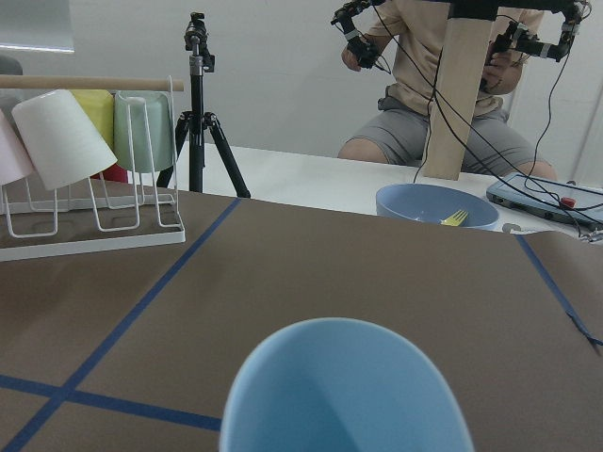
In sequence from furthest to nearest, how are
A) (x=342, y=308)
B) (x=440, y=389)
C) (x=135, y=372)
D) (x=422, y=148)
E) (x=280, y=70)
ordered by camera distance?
(x=280, y=70)
(x=422, y=148)
(x=342, y=308)
(x=135, y=372)
(x=440, y=389)

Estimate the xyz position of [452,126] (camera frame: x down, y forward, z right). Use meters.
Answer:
(-0.263, 1.129, 0.388)

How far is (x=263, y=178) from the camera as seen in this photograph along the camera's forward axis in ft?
3.522

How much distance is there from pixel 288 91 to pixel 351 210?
165.0cm

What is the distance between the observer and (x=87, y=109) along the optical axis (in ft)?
1.493

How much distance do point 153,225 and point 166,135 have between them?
112 mm

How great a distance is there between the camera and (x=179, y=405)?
29.8cm

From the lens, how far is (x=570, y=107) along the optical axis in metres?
2.264

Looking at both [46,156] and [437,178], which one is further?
[437,178]

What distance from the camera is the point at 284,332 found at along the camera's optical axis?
0.195m

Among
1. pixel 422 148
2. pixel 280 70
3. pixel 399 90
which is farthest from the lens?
pixel 280 70

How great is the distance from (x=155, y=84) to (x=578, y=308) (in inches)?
19.93

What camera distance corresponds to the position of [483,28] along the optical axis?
3.406ft

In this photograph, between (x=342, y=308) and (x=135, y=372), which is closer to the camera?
(x=135, y=372)

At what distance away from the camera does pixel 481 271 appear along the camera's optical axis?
505mm

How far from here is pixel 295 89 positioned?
239.3 cm

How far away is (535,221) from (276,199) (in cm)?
56.1

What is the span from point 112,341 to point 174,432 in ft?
0.358

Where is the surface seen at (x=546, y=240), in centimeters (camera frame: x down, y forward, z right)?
(1.6, 58.6, 32.8)

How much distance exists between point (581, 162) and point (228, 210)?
241.4 cm

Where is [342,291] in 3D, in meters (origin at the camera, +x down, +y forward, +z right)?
(0.064, 0.443, 0.041)

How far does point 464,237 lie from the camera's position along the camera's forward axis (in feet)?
1.926

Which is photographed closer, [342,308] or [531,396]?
[531,396]
